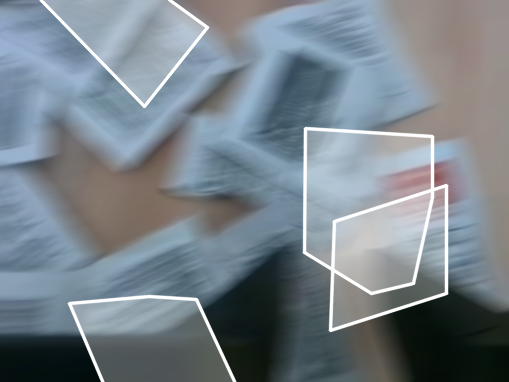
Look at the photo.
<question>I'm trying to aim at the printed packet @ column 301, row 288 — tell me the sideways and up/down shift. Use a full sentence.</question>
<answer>Lining the jaws up with the printed packet @ column 301, row 288 requires a translation of 0.010 metres left and 0.011 metres down.</answer>
